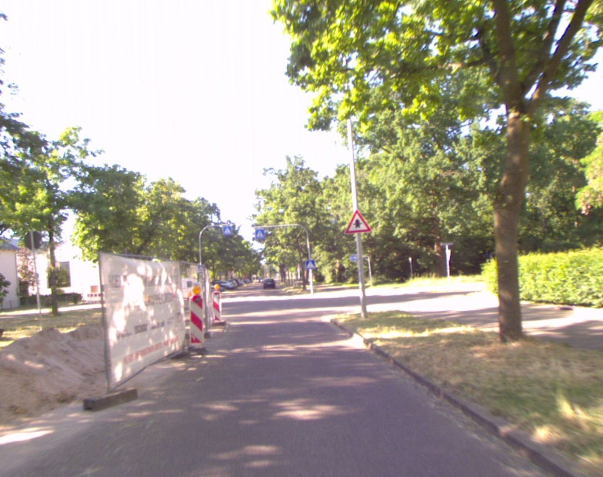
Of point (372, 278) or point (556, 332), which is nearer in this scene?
point (556, 332)

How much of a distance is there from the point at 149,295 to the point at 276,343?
5022mm

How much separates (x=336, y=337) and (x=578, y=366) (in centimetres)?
699

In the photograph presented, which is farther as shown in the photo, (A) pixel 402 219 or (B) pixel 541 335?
(A) pixel 402 219

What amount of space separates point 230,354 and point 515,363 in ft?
20.2

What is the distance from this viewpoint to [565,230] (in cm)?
4775

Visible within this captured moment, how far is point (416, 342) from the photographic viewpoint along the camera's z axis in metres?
10.1

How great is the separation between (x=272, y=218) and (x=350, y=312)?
27921 millimetres

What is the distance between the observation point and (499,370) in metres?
6.58

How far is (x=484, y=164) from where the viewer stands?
117ft

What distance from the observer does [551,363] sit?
6837mm

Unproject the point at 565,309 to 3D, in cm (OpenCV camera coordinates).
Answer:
(748, 208, 1382)

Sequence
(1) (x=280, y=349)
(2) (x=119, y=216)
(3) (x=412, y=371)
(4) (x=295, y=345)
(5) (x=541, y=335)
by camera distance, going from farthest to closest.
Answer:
(2) (x=119, y=216), (4) (x=295, y=345), (1) (x=280, y=349), (5) (x=541, y=335), (3) (x=412, y=371)

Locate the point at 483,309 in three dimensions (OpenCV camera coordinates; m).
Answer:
(5.99, 2.40, 16.01)

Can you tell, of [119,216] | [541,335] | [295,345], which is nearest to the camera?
[541,335]

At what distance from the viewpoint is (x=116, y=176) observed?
94.4 feet

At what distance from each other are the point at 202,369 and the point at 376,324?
6.28m

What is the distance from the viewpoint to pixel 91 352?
907 cm

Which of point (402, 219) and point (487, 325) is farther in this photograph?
point (402, 219)

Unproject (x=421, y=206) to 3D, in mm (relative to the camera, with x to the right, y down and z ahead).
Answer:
(10821, -2734, 44808)

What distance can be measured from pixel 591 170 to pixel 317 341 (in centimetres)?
1351

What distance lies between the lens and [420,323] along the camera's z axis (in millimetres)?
13326

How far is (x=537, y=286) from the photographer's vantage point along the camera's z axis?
14.6 metres
